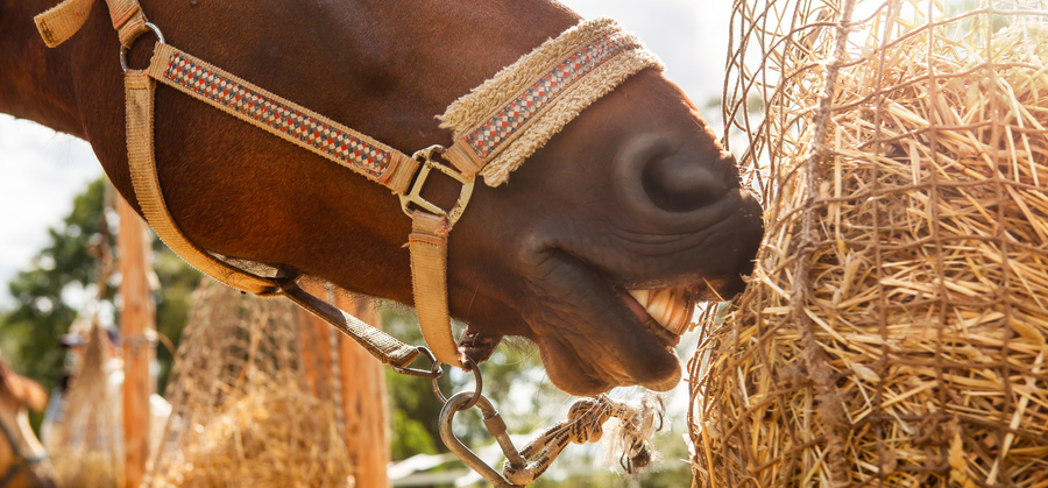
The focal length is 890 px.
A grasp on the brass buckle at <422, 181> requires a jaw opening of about 0.053 metres.
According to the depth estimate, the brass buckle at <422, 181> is 0.596 metres from the camera.
